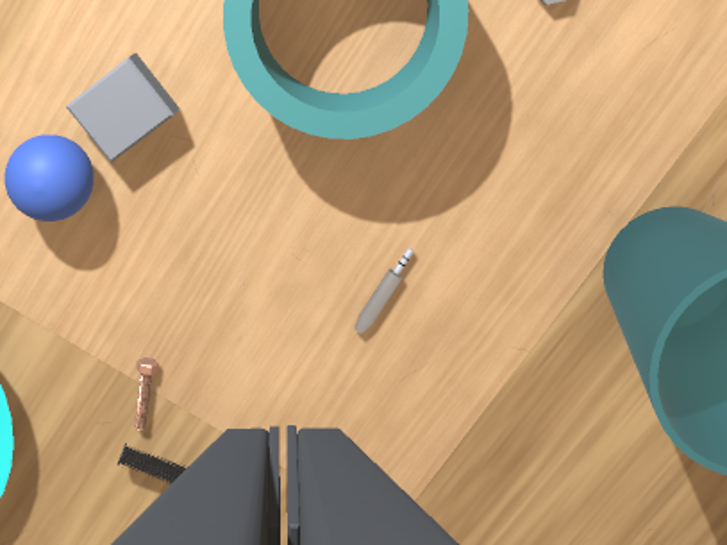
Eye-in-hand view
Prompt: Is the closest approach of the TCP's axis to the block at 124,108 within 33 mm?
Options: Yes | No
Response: No

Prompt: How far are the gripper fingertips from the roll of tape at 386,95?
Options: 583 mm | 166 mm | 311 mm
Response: 311 mm

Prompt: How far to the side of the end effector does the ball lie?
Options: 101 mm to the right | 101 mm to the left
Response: 101 mm to the left

